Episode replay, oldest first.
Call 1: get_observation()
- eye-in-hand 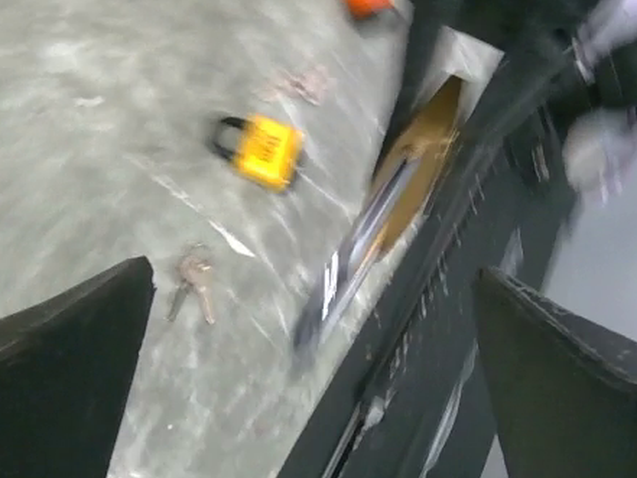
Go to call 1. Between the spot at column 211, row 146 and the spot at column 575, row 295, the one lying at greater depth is the spot at column 575, row 295.
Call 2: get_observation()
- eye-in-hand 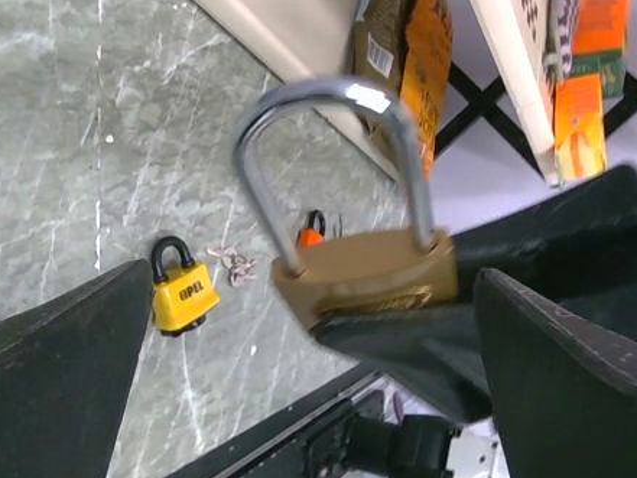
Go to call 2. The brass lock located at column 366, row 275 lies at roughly 7.0 inches from the camera.
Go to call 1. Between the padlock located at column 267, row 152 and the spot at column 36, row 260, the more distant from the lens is the padlock located at column 267, row 152.
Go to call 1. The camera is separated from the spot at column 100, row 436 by 4.8 inches.
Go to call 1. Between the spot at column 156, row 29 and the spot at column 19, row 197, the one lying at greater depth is the spot at column 156, row 29.
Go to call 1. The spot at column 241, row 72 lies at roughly 17.2 inches from the camera.
